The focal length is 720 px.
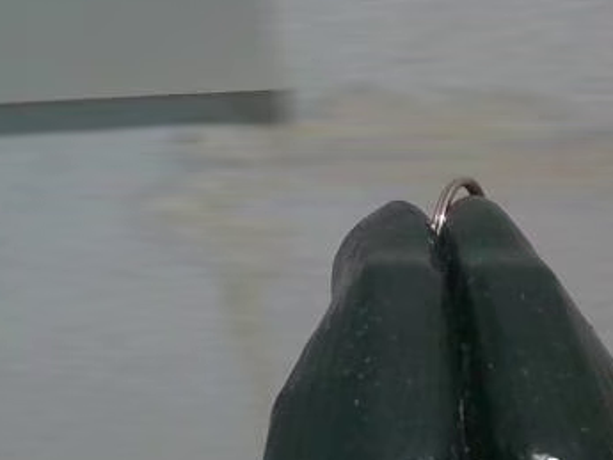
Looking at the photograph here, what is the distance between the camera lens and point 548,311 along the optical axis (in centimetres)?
6.8

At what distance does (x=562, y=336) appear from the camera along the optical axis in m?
0.065

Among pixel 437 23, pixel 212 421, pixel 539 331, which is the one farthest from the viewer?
pixel 212 421

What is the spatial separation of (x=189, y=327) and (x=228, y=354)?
1.6 centimetres

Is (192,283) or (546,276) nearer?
(546,276)

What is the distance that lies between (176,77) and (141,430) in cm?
14.4

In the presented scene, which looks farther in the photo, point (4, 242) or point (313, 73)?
point (4, 242)

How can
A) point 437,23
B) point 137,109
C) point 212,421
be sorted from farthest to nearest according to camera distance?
point 212,421 → point 137,109 → point 437,23

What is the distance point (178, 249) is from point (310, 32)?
0.087 m

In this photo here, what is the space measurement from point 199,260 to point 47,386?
95 millimetres

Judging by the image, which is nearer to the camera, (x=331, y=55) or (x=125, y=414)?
(x=331, y=55)

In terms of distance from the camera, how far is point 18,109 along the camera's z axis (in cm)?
23.1

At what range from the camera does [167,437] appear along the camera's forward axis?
283 millimetres

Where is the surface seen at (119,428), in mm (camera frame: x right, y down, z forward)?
(-71, 76, 289)

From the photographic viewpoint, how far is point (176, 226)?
0.776ft

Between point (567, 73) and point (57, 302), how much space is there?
18.9 cm

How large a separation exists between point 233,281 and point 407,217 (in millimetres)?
153

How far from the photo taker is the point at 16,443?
31.0 centimetres

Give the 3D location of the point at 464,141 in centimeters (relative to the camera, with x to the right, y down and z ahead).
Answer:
(4.3, -2.5, 19.6)

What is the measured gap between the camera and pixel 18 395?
11.64 inches

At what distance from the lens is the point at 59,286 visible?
0.263 m

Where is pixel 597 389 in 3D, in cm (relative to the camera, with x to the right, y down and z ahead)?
(2.5, 1.4, 6.2)

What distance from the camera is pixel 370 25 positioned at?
188 mm
